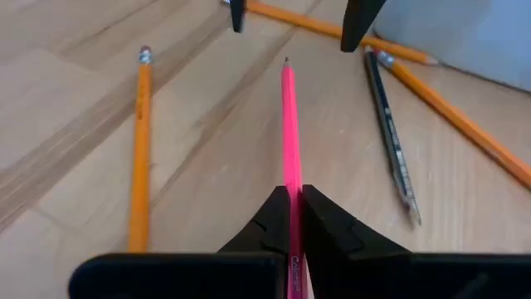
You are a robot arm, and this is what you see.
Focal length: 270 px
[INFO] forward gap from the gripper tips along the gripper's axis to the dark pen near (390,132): 58 mm.
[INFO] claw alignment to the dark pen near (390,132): Right: 63 mm; up: 10 mm.
